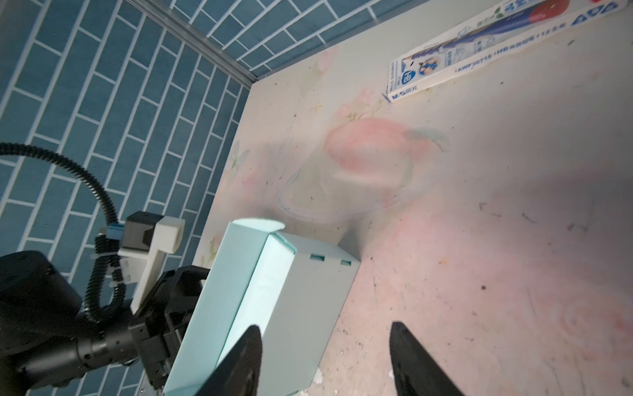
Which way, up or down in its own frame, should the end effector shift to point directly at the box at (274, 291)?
It's down in the gripper's frame.
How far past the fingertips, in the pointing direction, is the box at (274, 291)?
8.6 centimetres.
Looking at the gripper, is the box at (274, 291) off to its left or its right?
Confirmed: left.
